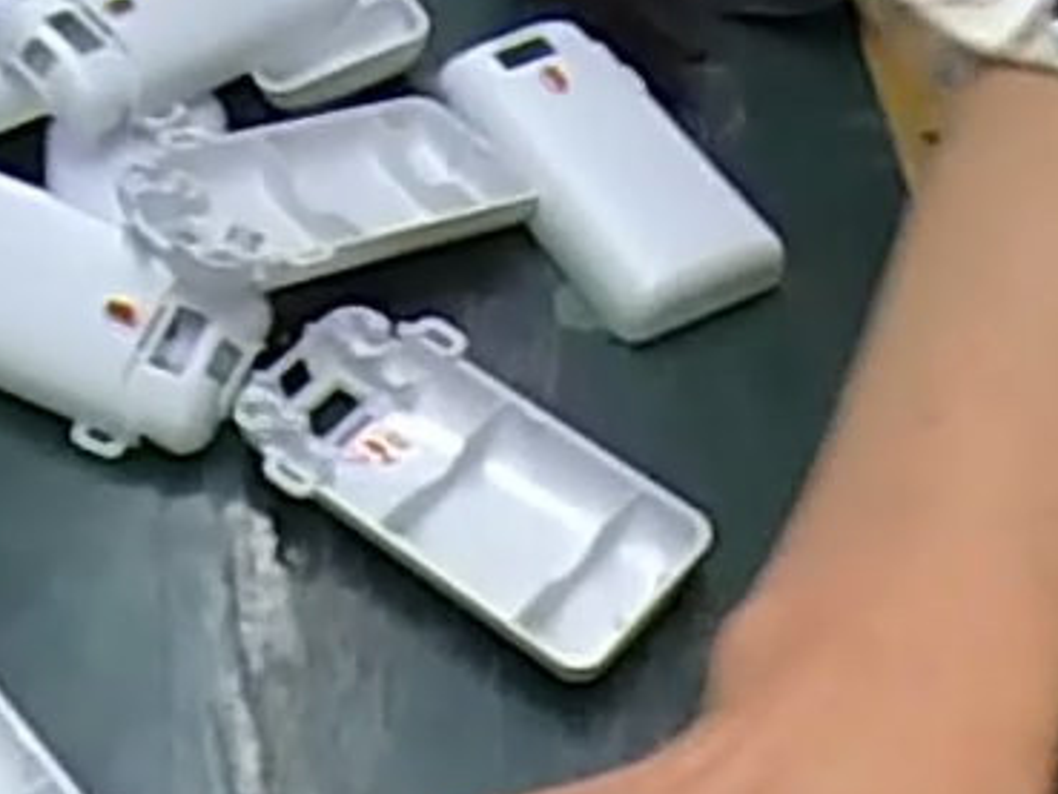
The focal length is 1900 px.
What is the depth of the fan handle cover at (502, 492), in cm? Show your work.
Edges: (286, 351), (649, 624)
Real size ≈ 9.3 cm
Size in pixels = sqrt((649 - 286)^2 + (624 - 351)^2) = 454 px
Depth = focal length * real size / size in pixels = 1900 * 9.3 / 454 = 38.9 cm
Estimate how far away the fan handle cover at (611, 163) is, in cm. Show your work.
Edges: (507, 34), (715, 315)
Real size ≈ 8.1 cm
Size in pixels = sqrt((715 - 507)^2 + (315 - 34)^2) = 350 px
Depth = focal length * real size / size in pixels = 1900 * 8.1 / 350 = 44.0 cm
